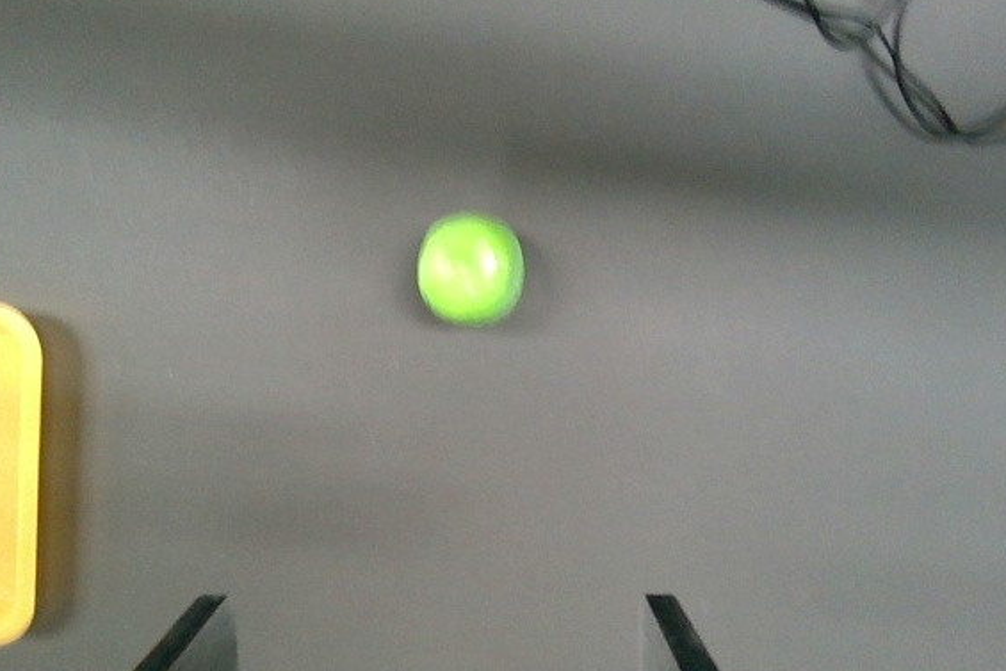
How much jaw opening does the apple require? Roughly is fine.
~0.07 meters
